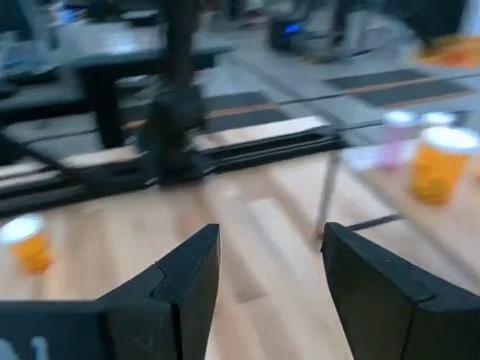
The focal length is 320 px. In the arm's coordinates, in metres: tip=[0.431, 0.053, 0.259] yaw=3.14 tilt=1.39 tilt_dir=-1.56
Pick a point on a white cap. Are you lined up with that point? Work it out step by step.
White cap: at (456, 140)
Where the gripper would land if lowered straight down: below the picture
Gap right in the picture ~ 0.182 m
Gap up in the picture ~ 0.187 m
Picture right, in the arm's axes = (cos(yaw), sin(yaw)) = (cos(3.14), sin(3.14)) = (-1.000, 0.002)
Picture up, in the arm's axes = (-sin(yaw), cos(yaw)) = (-0.002, -1.000)
Move = gap right * picture right + gap up * picture up = 0.182 * (-1.000, 0.002) + 0.187 * (-0.002, -1.000) = (-0.182, -0.187) m
New position = tip + move = (0.431, 0.053) + (-0.182, -0.187) = (0.249, -0.134) m
Length of the move = sqrt((-0.182)**2 + (-0.187)**2) = 0.261 m
Lined up (within 0.02 m)? 0.261 >= 0.02, so no
